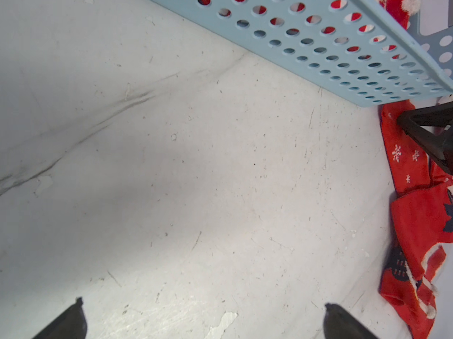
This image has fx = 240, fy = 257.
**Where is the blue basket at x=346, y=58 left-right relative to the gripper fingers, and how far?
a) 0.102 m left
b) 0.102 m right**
b)

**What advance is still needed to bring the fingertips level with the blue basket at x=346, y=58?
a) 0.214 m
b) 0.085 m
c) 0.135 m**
c)

